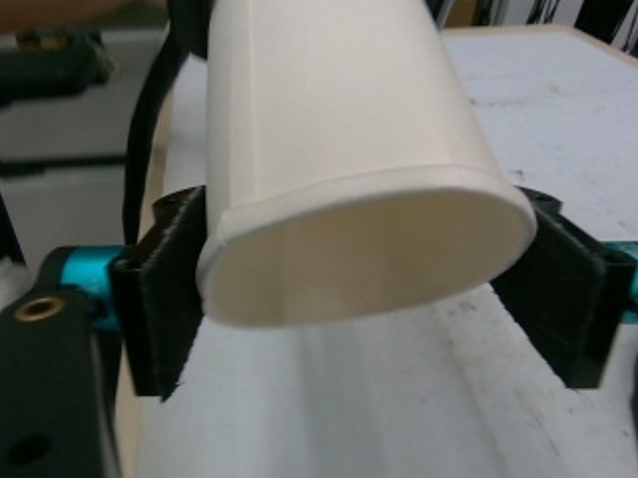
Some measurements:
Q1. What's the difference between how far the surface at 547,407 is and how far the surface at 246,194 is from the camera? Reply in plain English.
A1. The surface at 547,407 sits 10.9 cm further back.

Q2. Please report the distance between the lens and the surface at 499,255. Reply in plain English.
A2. About 9.1 cm.

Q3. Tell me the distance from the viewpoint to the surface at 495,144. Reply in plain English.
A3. About 35.5 cm from the camera.

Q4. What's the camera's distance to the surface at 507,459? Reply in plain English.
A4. Looks like 17.1 cm.

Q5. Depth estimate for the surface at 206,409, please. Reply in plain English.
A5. 18.5 cm.

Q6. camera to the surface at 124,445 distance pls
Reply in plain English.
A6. The depth is 17.0 cm.

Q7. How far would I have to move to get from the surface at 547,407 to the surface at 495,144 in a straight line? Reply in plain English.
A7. 23.0 cm or so.

